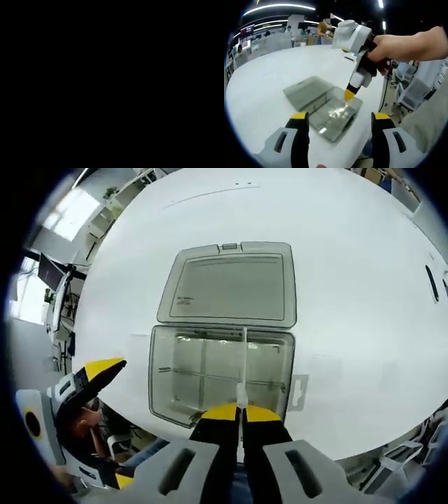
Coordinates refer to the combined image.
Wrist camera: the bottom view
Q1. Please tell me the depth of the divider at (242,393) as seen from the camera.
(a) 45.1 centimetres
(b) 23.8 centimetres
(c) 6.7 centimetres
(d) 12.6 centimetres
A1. (d) 12.6 centimetres

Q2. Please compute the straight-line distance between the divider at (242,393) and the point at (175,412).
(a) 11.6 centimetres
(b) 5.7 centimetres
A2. (a) 11.6 centimetres

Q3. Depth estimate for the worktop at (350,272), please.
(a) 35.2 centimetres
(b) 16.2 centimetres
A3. (b) 16.2 centimetres

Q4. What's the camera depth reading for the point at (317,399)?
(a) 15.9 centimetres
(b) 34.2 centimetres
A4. (a) 15.9 centimetres

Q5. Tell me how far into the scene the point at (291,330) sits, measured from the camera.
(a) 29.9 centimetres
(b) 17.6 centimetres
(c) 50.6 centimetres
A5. (b) 17.6 centimetres

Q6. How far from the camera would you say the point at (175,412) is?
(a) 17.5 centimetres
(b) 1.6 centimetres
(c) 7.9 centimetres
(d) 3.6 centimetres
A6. (a) 17.5 centimetres

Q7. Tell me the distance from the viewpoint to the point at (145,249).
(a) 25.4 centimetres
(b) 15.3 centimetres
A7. (a) 25.4 centimetres

